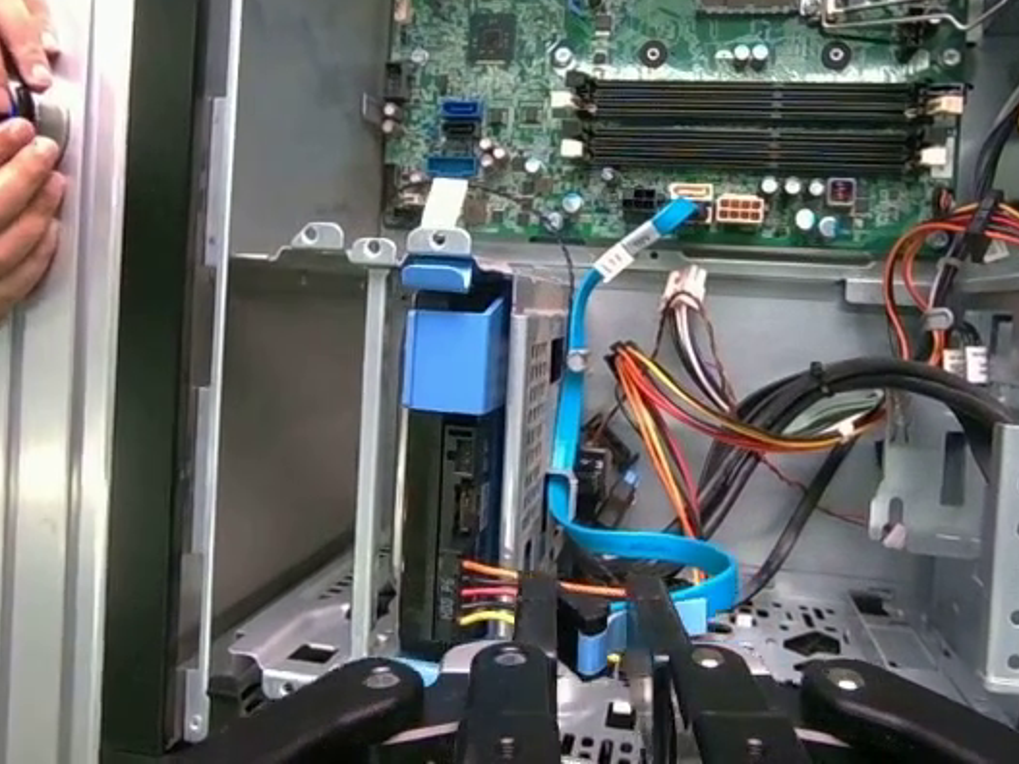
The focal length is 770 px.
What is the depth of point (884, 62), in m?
0.316
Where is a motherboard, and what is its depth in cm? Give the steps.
Pixel: (642, 20)
Opposite edges: (393, 25), (964, 47)
Size in the image = sqrt((964 - 393)^2 + (47 - 25)^2) = 571 px
Real size: about 24.7 cm
Depth = focal length * real size / size in the image = 770 * 24.7 / 571 = 33.3 cm
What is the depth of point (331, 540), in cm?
32.2
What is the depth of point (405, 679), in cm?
10.3
